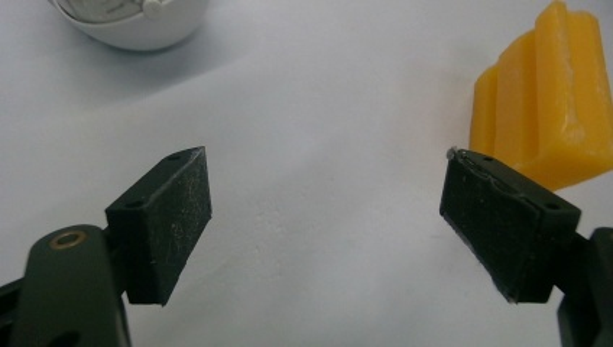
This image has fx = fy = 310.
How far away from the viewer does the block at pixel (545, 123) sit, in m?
~0.151 metres
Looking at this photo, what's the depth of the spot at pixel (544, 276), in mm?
~73 millimetres
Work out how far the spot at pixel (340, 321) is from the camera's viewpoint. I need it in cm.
~15.1 centimetres
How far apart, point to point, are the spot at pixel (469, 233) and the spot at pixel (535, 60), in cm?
~14.4 centimetres
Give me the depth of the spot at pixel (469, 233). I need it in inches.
~3.6 inches
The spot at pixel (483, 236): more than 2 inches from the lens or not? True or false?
true
